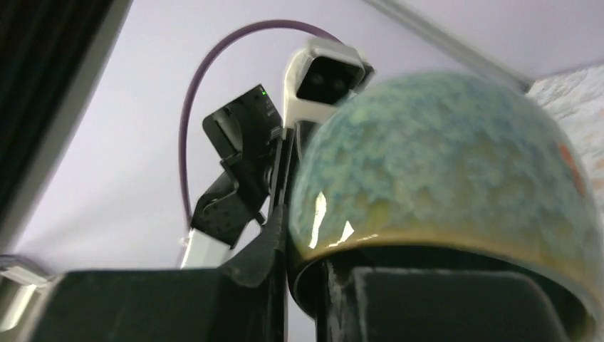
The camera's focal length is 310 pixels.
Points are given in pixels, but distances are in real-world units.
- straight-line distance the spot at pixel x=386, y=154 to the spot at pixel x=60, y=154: 928 mm.
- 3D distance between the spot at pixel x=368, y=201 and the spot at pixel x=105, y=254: 914 mm.
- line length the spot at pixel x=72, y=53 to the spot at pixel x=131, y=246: 495 mm.
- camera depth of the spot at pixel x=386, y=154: 93 mm.
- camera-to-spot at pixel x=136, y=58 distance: 739 mm.
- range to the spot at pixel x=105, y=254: 797 mm.
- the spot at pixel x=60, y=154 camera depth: 766 mm.
